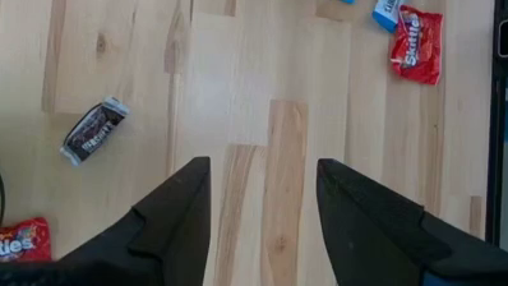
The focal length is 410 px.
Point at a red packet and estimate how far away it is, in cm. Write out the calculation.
Location: (419, 31)
Edge pixels: (412, 79), (425, 13)
Size in the image = sqrt((425 - 412)**2 + (79 - 13)**2) = 67 px
Actual size ~ 7.6 cm
Distance = focal length * actual size / size in the image = 410 * 7.6 / 67 = 46.5 cm
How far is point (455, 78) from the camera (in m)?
0.475
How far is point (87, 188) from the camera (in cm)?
38.3
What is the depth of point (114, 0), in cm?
39.5
